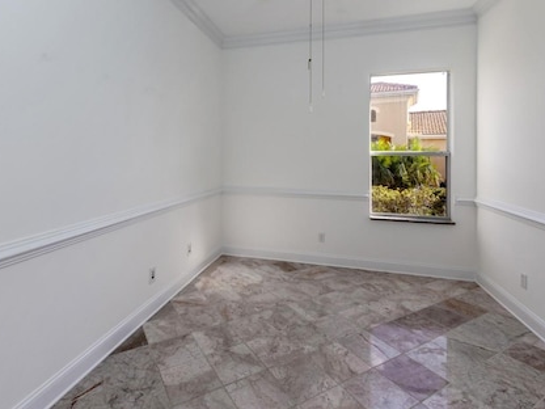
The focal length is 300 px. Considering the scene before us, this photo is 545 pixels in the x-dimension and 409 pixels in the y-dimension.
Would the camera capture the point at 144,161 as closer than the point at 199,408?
No

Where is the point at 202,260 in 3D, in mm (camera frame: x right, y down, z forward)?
(-760, 580, 3574)

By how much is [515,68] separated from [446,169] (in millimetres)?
1201

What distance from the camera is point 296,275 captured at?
3394 millimetres

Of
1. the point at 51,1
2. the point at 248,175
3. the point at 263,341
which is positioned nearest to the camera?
the point at 51,1

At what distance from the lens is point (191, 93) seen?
3.02 m

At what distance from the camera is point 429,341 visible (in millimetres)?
2203

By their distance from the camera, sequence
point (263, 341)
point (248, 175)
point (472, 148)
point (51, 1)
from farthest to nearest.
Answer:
point (248, 175)
point (472, 148)
point (263, 341)
point (51, 1)

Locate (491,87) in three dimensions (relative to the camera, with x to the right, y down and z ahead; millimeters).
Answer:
(2076, -1116, 2543)

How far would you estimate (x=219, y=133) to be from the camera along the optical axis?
3.73 meters

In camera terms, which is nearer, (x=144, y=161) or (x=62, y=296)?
(x=62, y=296)

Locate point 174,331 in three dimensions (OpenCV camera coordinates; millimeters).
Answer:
(-706, 908, 2455)

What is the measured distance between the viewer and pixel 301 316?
8.50 ft

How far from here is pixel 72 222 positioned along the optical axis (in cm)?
185

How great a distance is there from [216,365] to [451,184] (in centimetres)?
280

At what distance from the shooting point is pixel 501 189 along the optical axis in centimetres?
253

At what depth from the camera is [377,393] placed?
70.1 inches

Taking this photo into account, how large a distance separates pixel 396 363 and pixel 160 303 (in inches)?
75.8

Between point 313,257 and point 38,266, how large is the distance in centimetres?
268

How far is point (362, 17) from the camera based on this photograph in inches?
115

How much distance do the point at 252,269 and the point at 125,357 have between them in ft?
5.32

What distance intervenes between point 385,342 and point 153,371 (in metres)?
1.53

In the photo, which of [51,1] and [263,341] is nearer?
[51,1]
